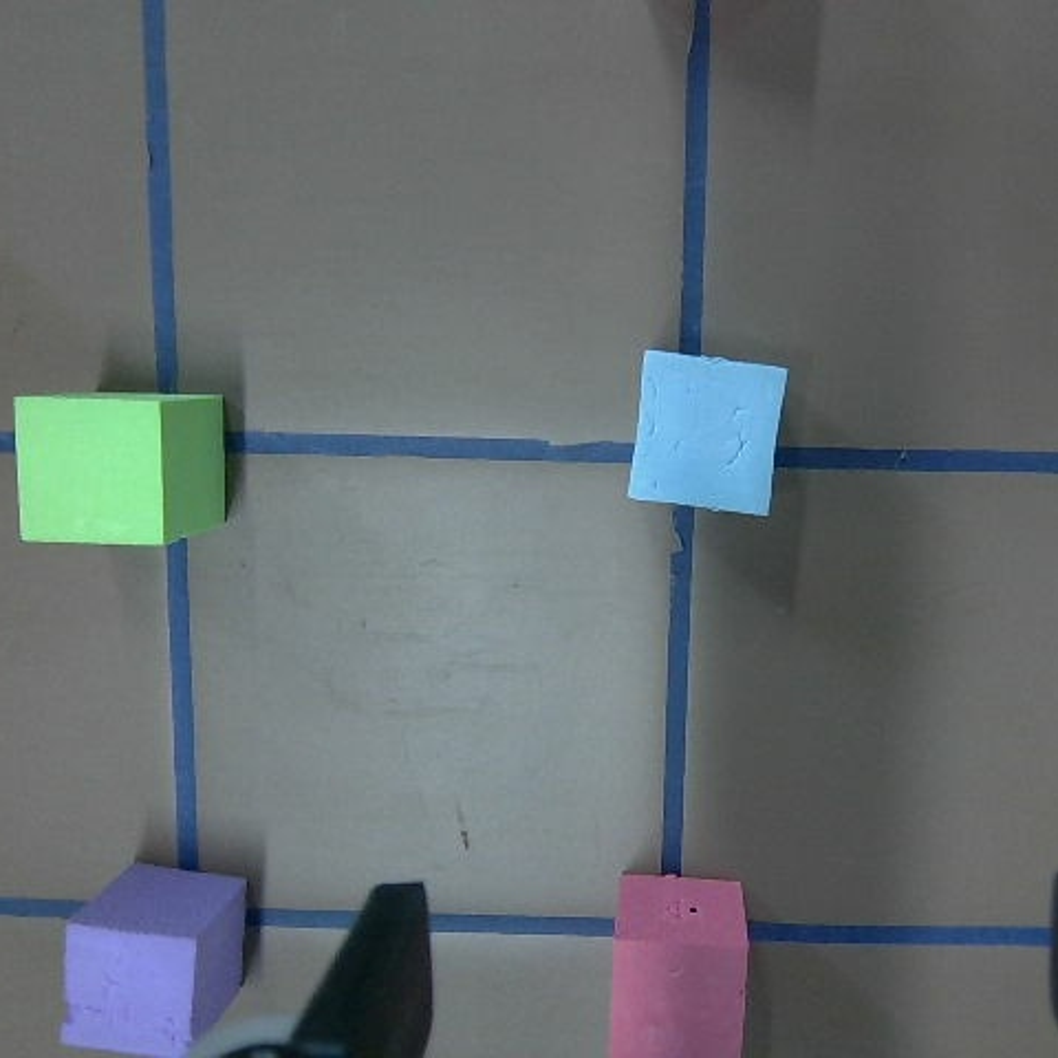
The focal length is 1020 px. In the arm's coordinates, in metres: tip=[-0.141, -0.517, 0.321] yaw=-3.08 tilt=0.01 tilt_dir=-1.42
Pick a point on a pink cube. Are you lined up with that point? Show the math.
Pink cube: pixel (679, 931)
Where the gripper would land: (686, 581)
Offset right in the image: about -0.006 m
Offset up in the image: about -0.152 m
Image right, in the arm's axes = (cos(yaw), sin(yaw)) = (cos(-3.08), sin(-3.08)) = (-0.998, -0.062)
Image up, in the arm's axes = (-sin(yaw), cos(yaw)) = (0.062, -0.998)
Move = offset right * image right + offset up * image up = -0.006 * (-0.998, -0.062) + (-0.152) * (0.062, -0.998) = (-0.003, 0.152) m
Goal = tip + move = (-0.141, -0.517) + (-0.003, 0.152) = (-0.144, -0.365) m
Length of the move = sqrt((-0.003)^2 + 0.152^2) = 0.152 m
Lined up (within 0.02 m)? 0.152 >= 0.02, so no
